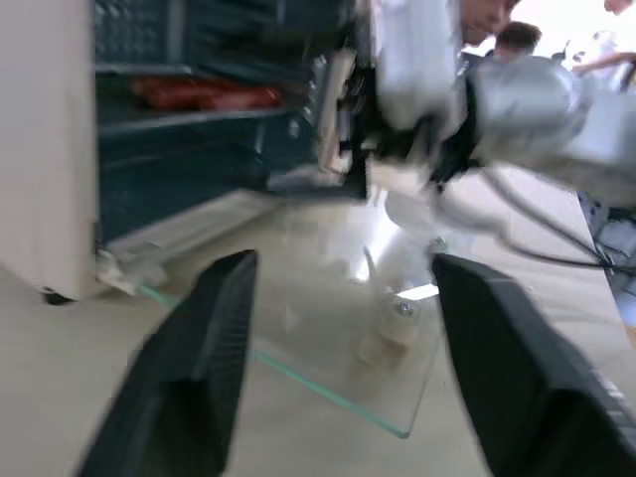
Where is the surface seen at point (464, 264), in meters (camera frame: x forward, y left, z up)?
(0.088, -0.033, -0.006)

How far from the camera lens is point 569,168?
0.254m

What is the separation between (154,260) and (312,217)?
0.565 ft

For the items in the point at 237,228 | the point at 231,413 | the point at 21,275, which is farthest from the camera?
the point at 237,228

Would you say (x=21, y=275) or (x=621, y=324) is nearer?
(x=21, y=275)

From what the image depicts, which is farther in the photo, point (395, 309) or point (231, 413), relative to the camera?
point (395, 309)

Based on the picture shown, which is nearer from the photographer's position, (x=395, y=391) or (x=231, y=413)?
(x=231, y=413)

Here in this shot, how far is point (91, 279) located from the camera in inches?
7.37

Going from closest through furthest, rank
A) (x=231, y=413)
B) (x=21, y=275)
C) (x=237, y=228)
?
(x=231, y=413), (x=21, y=275), (x=237, y=228)

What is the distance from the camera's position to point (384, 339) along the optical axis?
22.9 cm

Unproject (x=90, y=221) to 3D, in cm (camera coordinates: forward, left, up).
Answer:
(17.3, 10.1, 0.9)

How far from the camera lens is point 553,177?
268 mm

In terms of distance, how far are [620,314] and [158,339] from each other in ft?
1.296

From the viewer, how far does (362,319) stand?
0.240m

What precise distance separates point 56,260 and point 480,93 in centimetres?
23.6

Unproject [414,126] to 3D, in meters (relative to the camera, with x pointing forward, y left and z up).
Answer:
(0.210, -0.052, 0.061)

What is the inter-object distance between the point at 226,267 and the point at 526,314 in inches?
2.37

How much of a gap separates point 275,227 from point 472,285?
24.4cm

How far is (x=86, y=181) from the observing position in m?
0.163

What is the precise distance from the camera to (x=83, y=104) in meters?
0.148

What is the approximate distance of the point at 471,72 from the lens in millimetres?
221

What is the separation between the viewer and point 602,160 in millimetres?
246

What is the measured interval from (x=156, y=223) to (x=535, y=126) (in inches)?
8.77
